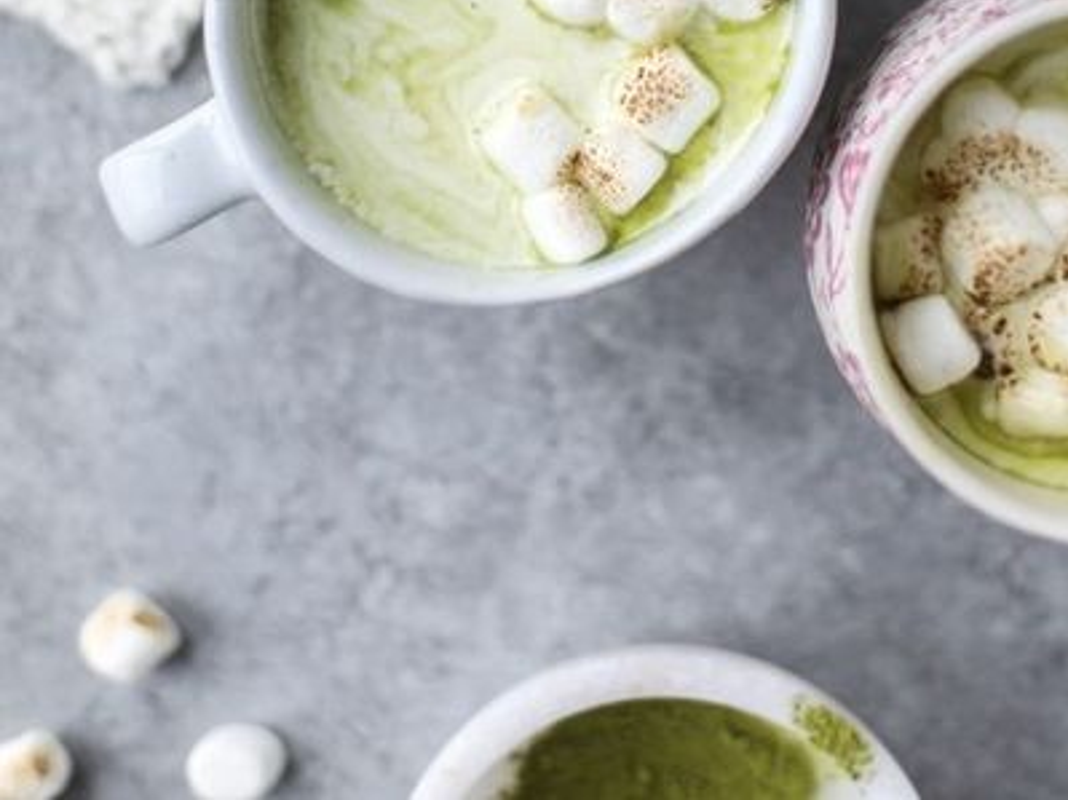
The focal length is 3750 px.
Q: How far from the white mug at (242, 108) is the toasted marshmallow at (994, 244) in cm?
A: approximately 11.2 cm
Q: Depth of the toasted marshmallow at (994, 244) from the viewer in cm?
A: approximately 54.5 cm
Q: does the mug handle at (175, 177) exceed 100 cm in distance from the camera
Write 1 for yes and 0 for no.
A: 0
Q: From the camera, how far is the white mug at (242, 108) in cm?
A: approximately 54.9 cm
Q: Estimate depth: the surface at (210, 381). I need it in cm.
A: approximately 61.3 cm
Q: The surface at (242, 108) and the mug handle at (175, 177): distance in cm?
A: approximately 1.4 cm
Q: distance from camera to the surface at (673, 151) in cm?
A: approximately 55.8 cm
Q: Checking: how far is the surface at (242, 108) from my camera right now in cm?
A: approximately 54.9 cm
